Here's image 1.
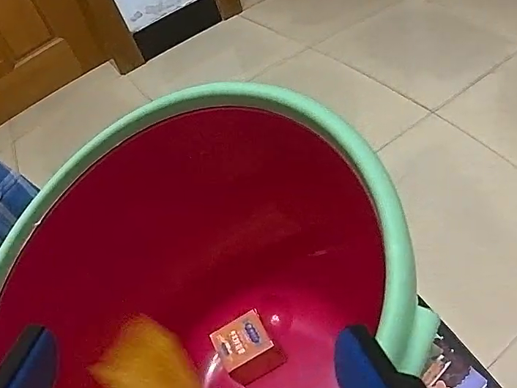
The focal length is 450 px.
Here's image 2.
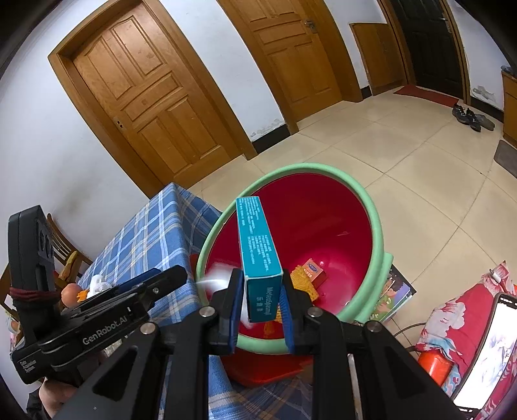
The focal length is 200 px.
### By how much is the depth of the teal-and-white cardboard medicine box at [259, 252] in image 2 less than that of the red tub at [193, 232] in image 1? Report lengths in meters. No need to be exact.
0.24 m

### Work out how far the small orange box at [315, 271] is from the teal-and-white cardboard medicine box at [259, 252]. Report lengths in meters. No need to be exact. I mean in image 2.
Approximately 0.32 m

